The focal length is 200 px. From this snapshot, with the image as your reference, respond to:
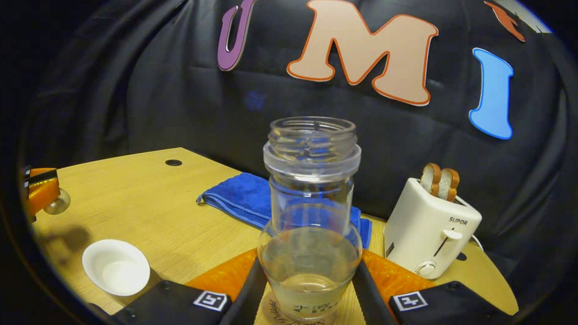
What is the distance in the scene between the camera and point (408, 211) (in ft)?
0.919

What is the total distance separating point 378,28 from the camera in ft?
1.141

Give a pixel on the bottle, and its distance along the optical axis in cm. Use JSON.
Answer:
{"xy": [310, 185], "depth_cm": 8.1}

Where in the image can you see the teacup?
(116, 267)

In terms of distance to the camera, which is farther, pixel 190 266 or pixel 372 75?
pixel 372 75

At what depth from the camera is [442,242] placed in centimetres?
19.8

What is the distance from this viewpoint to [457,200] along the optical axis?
251 millimetres

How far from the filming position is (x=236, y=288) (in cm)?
8.3

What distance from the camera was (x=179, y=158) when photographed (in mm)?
664

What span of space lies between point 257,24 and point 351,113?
471mm

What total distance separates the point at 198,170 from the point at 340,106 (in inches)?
18.94

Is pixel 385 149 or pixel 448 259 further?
pixel 385 149

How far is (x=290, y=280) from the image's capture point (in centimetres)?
9.3

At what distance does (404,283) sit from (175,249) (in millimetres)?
300

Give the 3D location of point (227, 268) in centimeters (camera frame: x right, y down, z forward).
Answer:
(-4.3, 7.7, 10.5)

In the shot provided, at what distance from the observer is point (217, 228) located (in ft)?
1.068

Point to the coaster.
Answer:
(295, 323)

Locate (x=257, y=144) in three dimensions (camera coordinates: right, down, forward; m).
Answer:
(-0.097, -0.061, 0.591)

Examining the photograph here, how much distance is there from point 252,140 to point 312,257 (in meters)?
0.534

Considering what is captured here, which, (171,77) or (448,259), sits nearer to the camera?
(448,259)
